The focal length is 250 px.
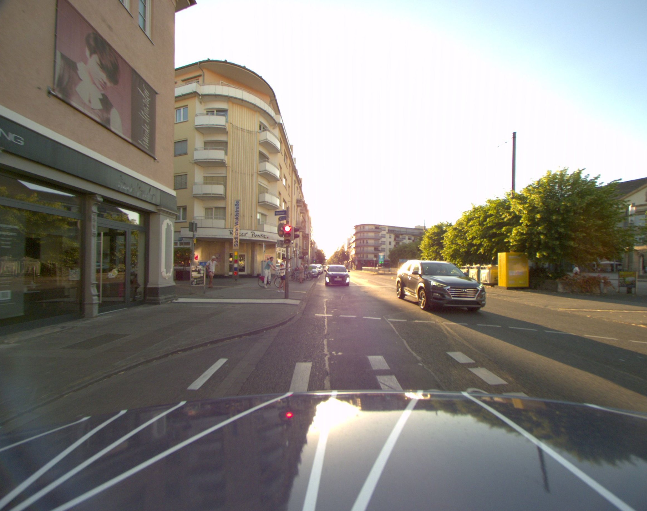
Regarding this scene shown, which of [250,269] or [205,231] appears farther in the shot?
[250,269]

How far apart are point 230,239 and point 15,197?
17.6m

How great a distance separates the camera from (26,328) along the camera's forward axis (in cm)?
608

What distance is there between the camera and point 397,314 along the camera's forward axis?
7.97 meters

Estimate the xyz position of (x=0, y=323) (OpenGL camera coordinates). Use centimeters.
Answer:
(-584, -125, -480)

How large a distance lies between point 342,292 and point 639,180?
103991 millimetres

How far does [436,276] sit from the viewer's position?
799 centimetres

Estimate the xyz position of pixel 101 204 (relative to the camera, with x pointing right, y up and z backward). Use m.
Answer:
(-5.67, 1.29, -6.79)

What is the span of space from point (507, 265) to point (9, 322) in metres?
21.0

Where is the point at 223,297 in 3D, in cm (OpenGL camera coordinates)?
(-447, -189, -1153)

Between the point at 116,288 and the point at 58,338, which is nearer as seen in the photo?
the point at 58,338

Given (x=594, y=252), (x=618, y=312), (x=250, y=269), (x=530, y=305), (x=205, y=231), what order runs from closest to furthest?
(x=618, y=312) < (x=530, y=305) < (x=594, y=252) < (x=205, y=231) < (x=250, y=269)

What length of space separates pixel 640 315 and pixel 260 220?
2631 centimetres

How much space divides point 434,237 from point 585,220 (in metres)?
19.2

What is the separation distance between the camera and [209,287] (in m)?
14.5

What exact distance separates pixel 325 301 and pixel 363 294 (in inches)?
121

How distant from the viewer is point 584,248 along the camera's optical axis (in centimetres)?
1283

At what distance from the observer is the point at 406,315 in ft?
25.7

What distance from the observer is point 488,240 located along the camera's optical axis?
18684 millimetres

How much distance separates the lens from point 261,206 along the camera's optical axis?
26.6 meters

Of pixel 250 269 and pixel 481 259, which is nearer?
pixel 481 259

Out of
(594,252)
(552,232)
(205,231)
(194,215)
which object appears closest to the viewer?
(594,252)

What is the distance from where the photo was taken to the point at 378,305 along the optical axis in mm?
9618
